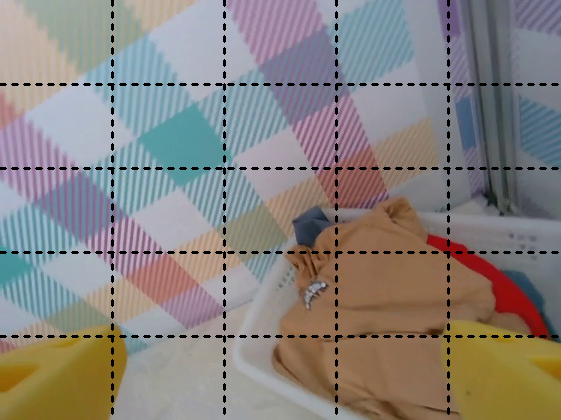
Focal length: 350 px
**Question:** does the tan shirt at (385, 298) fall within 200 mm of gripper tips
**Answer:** no

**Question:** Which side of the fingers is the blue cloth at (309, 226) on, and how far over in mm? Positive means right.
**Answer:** 43

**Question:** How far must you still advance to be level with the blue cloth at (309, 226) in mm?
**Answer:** 369

